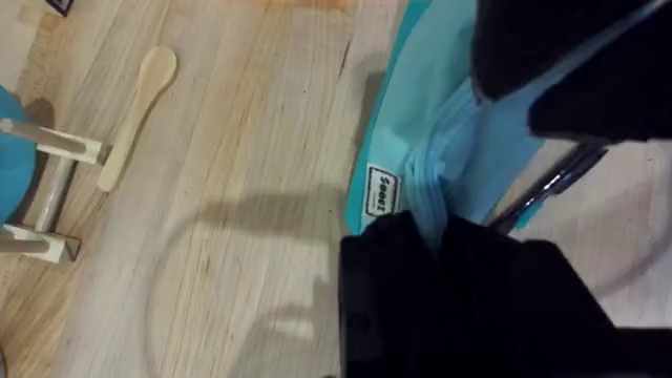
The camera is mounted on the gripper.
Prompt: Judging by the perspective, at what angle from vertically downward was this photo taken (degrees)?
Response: 8°.

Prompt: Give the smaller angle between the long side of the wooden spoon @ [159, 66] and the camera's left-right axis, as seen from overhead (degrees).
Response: 73°.

